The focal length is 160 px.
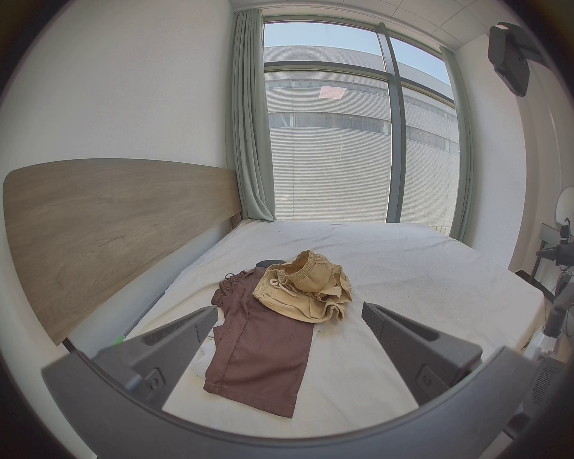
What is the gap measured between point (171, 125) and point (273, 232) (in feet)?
2.940

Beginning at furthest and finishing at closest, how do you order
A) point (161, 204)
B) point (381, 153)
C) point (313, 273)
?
1. point (381, 153)
2. point (161, 204)
3. point (313, 273)

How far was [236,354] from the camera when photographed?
10.35 inches

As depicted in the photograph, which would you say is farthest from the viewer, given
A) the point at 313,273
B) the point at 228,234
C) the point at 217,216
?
the point at 228,234

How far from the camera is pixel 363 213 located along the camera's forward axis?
157.6 cm

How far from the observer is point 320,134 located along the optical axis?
136.8 centimetres

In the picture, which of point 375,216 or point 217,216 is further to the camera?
point 375,216

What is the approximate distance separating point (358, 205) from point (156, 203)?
5.447ft

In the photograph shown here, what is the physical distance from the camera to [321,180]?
1.496 m

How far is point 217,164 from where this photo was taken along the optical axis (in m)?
1.073

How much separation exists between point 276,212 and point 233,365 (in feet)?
4.614

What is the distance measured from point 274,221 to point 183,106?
110.4 centimetres

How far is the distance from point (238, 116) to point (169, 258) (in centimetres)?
123.6

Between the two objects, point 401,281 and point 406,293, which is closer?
point 406,293

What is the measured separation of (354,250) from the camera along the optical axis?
2.707ft

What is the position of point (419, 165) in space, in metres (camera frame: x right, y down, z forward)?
(1.461, -0.712, 1.304)

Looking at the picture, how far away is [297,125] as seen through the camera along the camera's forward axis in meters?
1.348

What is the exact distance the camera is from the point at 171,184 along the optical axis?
0.571 metres

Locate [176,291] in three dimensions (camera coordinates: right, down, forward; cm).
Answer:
(-39.7, 22.1, 46.2)

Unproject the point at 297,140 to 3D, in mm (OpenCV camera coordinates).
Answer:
(99, -873, 1391)

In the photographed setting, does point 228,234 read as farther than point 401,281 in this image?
Yes

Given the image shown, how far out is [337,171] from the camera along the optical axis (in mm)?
1468

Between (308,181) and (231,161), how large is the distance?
0.755 m
